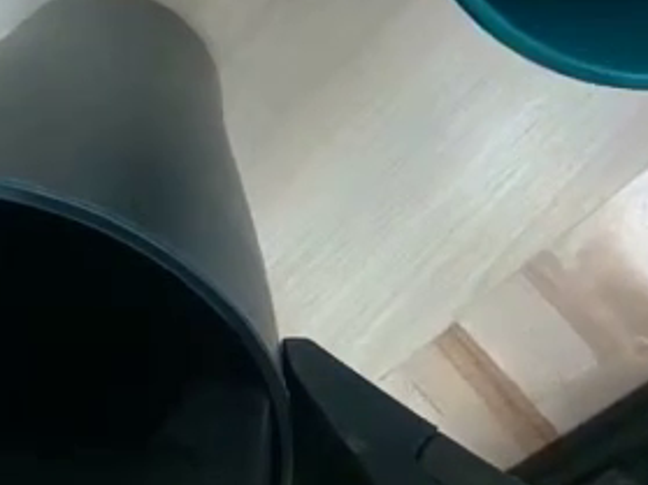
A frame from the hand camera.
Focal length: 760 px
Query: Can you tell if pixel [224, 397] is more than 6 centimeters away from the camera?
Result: yep
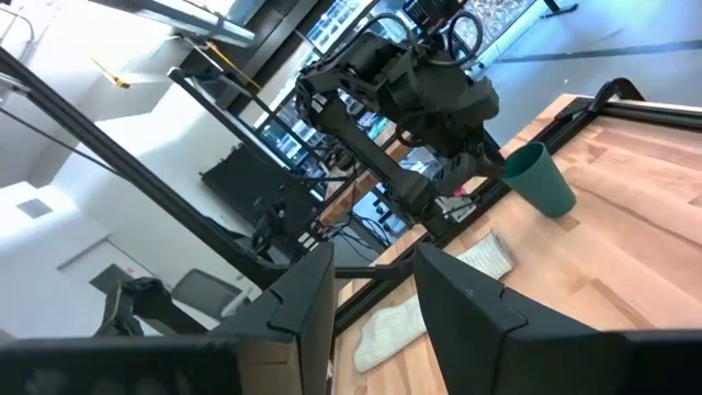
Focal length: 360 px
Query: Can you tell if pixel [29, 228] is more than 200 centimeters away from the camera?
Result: yep
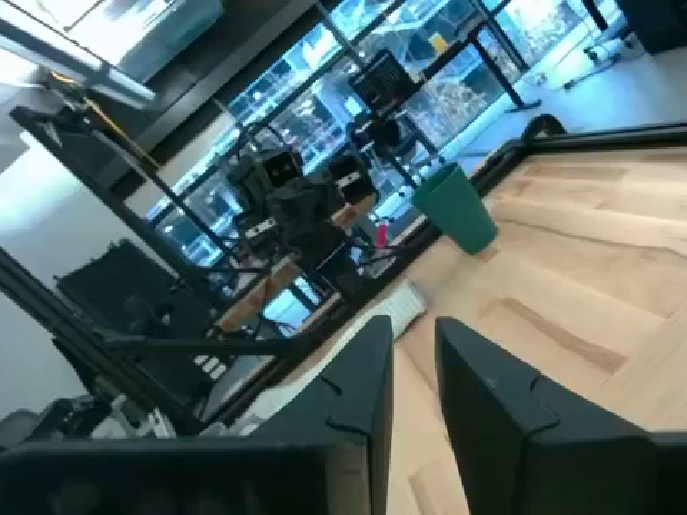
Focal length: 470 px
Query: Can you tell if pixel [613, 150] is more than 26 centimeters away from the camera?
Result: yep
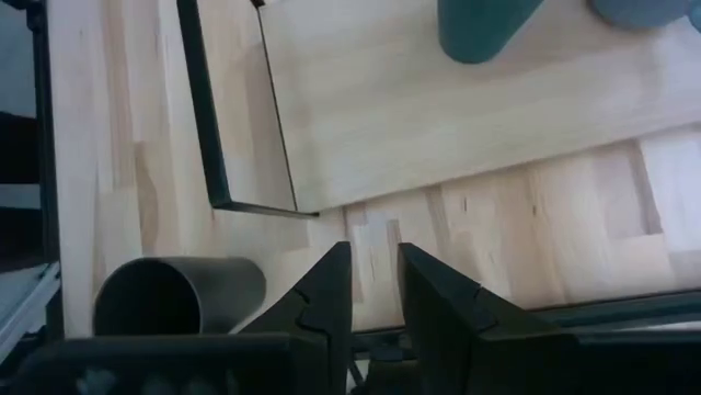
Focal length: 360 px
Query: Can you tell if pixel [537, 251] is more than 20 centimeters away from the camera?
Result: yep
